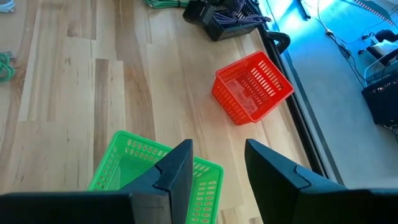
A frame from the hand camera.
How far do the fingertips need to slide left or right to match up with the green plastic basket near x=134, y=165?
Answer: Roughly 10.8 centimeters to the left for the green plastic basket near x=134, y=165.
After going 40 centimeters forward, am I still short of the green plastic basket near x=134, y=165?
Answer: no
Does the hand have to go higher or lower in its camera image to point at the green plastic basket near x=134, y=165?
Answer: Move the hand down.
